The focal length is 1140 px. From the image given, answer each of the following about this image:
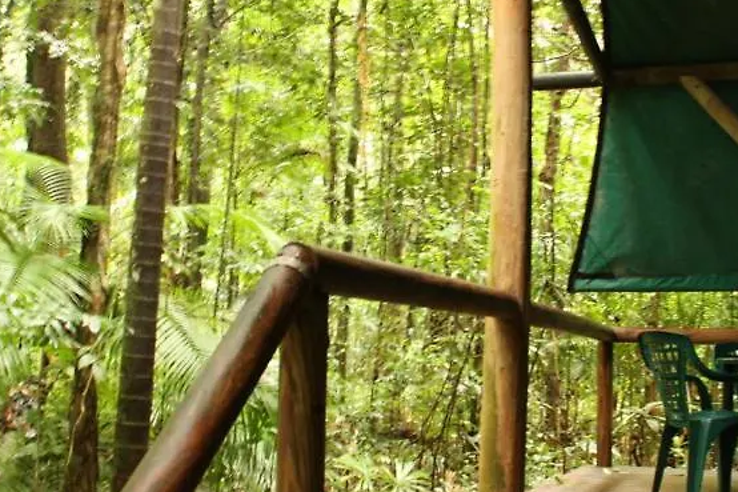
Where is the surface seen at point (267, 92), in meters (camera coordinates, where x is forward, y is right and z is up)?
(8.88, -0.79, 1.19)

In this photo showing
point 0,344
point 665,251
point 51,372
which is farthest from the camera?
point 665,251

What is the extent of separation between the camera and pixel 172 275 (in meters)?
8.08

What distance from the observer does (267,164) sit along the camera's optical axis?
9.43 meters

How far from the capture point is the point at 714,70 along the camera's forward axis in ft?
22.2

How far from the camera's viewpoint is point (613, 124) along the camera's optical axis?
23.1 ft

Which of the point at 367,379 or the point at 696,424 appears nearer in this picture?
the point at 696,424

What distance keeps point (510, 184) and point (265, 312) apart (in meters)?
2.35

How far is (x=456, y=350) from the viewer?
8.07m

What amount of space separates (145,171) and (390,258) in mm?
4478

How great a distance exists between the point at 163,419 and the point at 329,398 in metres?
1.50

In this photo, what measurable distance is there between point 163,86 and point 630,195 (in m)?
3.36

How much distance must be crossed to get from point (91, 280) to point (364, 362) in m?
4.26

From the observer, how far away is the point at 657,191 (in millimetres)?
7027

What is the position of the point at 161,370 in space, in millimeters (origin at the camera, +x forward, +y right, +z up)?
(5545, -998, -598)

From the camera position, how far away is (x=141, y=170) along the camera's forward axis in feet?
16.0

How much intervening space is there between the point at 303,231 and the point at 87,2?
233 centimetres

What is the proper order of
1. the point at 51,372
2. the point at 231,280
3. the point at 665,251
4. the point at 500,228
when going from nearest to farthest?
1. the point at 500,228
2. the point at 51,372
3. the point at 665,251
4. the point at 231,280

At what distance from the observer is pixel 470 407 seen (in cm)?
877

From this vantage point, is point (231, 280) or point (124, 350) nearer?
point (124, 350)

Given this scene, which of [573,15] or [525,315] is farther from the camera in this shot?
[573,15]

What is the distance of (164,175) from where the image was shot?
4920 millimetres

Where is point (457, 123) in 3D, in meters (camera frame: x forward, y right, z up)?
(9.96, 0.78, 1.07)
